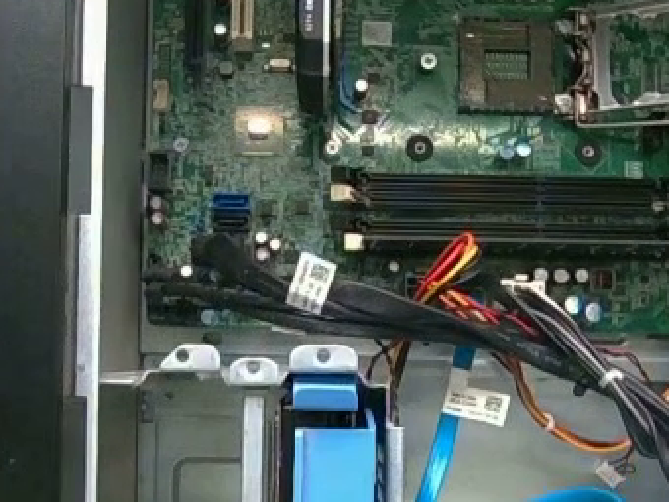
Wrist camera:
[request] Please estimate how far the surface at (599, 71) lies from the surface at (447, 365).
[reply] 0.144 metres
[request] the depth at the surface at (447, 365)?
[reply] 0.351 metres
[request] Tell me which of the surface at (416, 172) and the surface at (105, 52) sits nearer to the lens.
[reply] the surface at (105, 52)
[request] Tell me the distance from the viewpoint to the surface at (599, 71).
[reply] 0.352 metres
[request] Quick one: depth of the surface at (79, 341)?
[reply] 0.188 metres
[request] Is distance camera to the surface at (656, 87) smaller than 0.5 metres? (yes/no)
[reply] yes
